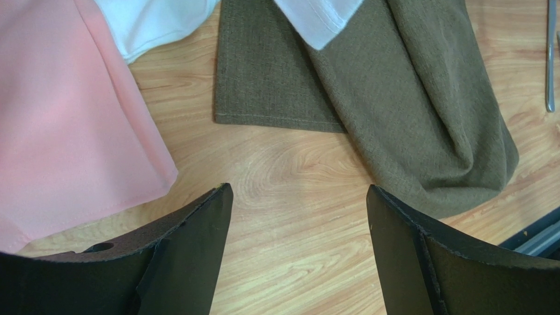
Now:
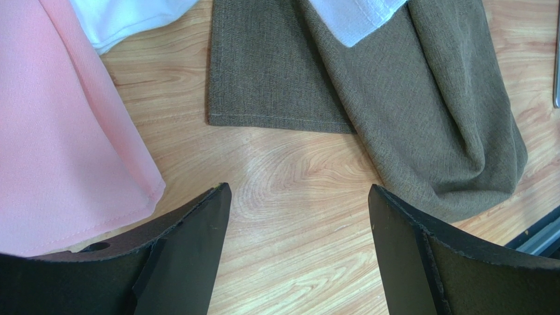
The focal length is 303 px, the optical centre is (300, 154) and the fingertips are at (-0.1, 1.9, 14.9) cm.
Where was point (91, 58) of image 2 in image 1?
[121, 67]
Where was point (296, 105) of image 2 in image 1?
[292, 107]
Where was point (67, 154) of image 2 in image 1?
[100, 142]
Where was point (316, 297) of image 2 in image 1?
[312, 281]
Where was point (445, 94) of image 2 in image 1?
[432, 98]
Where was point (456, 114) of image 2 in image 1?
[444, 115]
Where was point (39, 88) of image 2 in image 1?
[82, 89]
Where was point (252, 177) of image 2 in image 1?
[253, 169]
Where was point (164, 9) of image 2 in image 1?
[178, 26]
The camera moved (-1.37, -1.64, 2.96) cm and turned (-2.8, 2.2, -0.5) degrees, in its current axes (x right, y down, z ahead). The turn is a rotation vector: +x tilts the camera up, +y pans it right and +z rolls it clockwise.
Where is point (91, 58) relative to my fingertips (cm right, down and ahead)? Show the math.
In image 1: (121, 67)
Lens distortion: small
Corrected for the turn = (121, 67) rotated by (2.8, -2.2, 0.5) degrees = (103, 47)
Parallax in x = 103 − 91 = 12 px
Pixels from centre = 103 − 300 = -197 px
Depth = (focal length × move right − pixels from centre × move ahead) ÷ parallax = (303 × (-1.37) − (-197) × 2.96) ÷ 12 = (-415.11 − (-583.12)) ÷ 12 = 168.01 ÷ 12 = 14.0 cm
Right of the camera ≈ -9.8 cm
Down from the camera ≈ -4.5 cm
Offset = (right, down, depth) − fingertips = (-9.8, -4.5, 14.0) − (-0.1, 1.9, 14.9) = (-9.7, -6.4, -0.9) cm
Between the fingers? no
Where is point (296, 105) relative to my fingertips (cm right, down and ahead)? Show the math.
In image 1: (292, 107)
Lens distortion: small
Corrected for the turn = (292, 107) rotated by (2.8, -2.2, 0.5) degrees = (281, 91)
Parallax in x = 281 − 296 = -15 px
Pixels from centre = 281 − 300 = -19 px
Depth = (focal length × move right − pixels from centre × move ahead) ÷ parallax = (303 × (-1.37) − (-19) × 2.96) ÷ (-15) = (-415.11 − (-56.24)) ÷ (-15) = -358.87 ÷ (-15) = 23.9 cm
Right of the camera = (x − centre x) × depth ÷ focal length = (296 − 300) × 23.9 ÷ 303 = -0.3 cm
Down from the camera = (y − centre y) × depth ÷ focal length = (105 − 154) × 23.9 ÷ 303 = -3.9 cm
Offset = (right, down, depth) − fingertips = (-0.3, -3.9, 23.9) − (-0.1, 1.9, 14.9) = (-0.2, -5.8, 9.0) cm
Between the fingers? no
